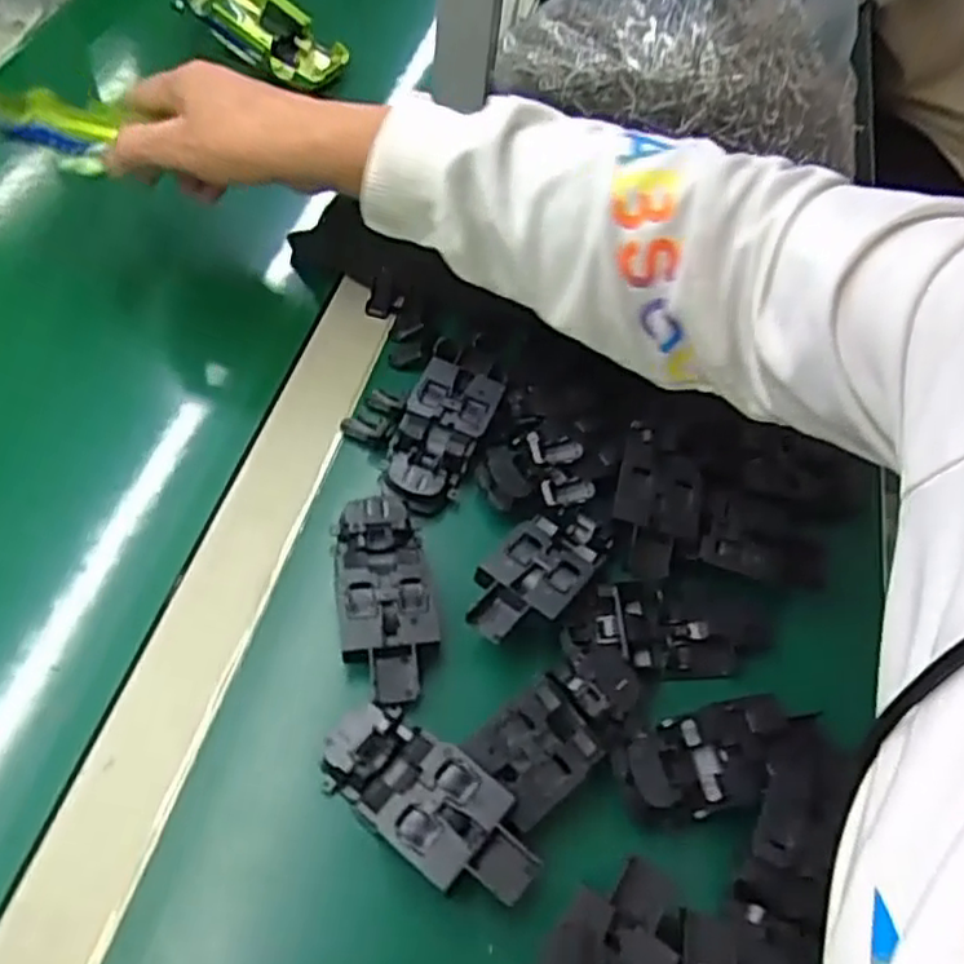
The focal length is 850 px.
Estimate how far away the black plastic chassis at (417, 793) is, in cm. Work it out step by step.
Edge pixels: (337, 725), (528, 888)
Physical size ≈ 10.2 cm
Size in the image = √((528 − 337)² + (888 − 725)²) = 251 px
Distance = focal length × physical size / size in the image = 850 × 10.2 / 251 = 34.5 cm
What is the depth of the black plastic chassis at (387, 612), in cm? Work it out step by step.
Edge pixels: (374, 494), (399, 708)
Physical size ≈ 10.0 cm
Size in the image = √((399 − 374)² + (708 − 494)²) = 215 px
Distance = focal length × physical size / size in the image = 850 × 10.0 / 215 = 39.5 cm
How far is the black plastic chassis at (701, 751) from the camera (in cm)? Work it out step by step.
Edge pixels: (614, 767), (788, 719)
Physical size ≈ 7.8 cm
Size in the image = √((788 − 614)² + (767 − 719)²) = 180 px
Distance = focal length × physical size / size in the image = 850 × 7.8 / 180 = 36.8 cm
